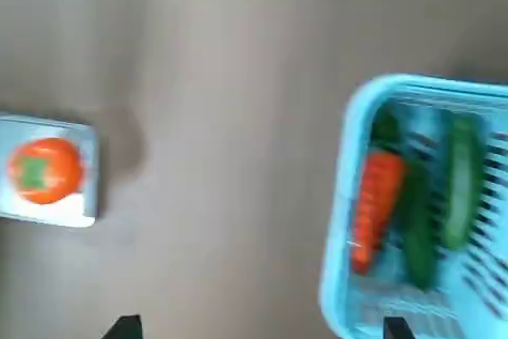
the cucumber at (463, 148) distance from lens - 492 millimetres
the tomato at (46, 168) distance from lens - 492 millimetres
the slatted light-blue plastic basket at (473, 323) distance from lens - 449 millimetres
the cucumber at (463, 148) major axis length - 159 millimetres
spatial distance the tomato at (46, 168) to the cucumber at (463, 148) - 500 millimetres
